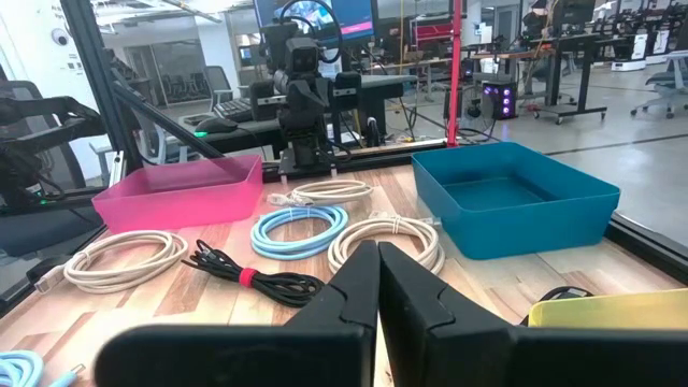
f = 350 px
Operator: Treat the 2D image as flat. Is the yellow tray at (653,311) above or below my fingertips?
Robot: The yellow tray at (653,311) appears below the fingertips in the 2D image.
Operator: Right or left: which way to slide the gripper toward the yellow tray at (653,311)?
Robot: Going by the photo, right.
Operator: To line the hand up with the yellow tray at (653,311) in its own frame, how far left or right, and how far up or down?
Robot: Move 20.7 cm right and 10.6 cm down.
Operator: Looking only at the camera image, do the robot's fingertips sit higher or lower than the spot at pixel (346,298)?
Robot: In the camera image, the robot's fingertips appear higher than the spot at pixel (346,298).
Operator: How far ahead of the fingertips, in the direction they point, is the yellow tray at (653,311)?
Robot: Looks like 10.5 cm.
